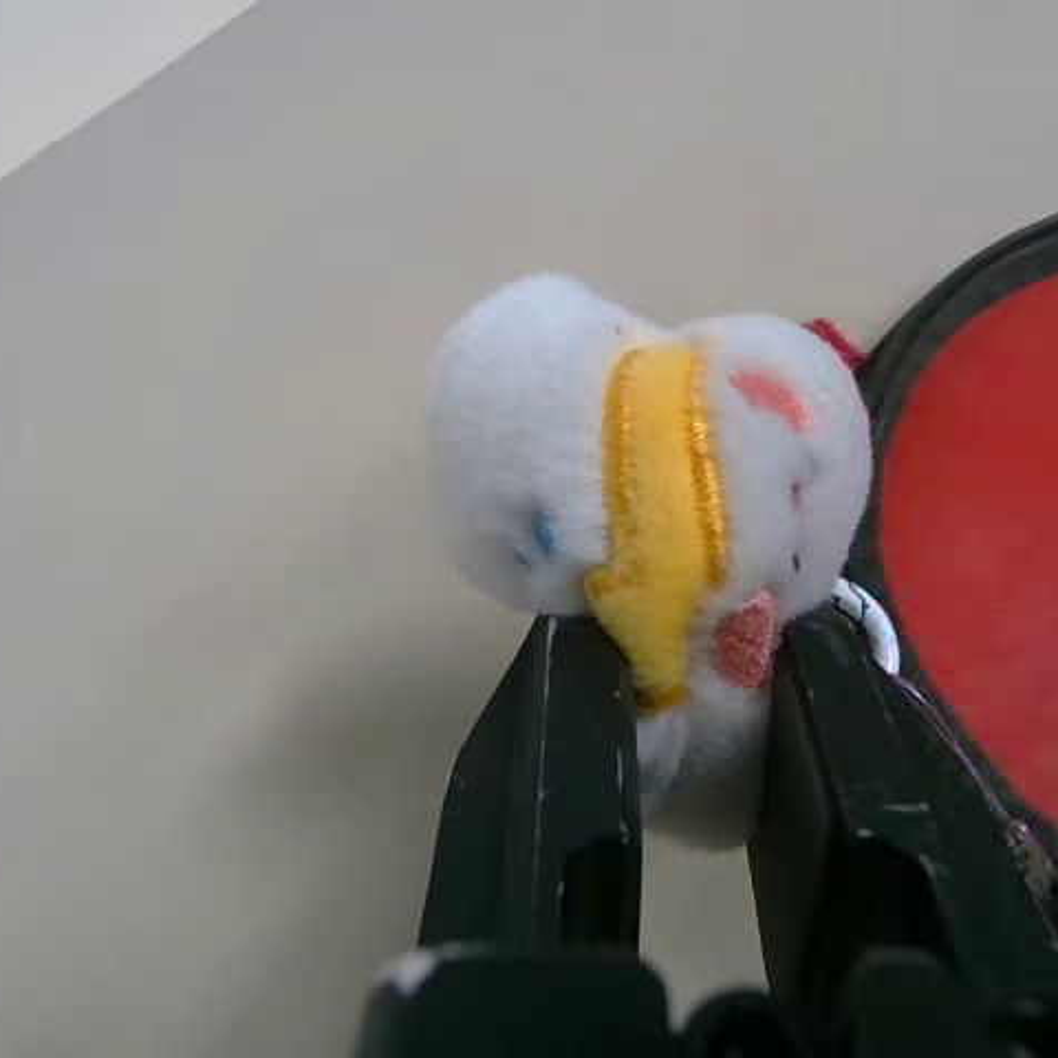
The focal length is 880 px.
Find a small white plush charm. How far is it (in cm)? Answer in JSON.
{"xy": [646, 497], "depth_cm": 7.3}
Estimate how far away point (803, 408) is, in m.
0.080
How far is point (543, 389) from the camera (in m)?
0.077
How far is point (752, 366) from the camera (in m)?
0.081
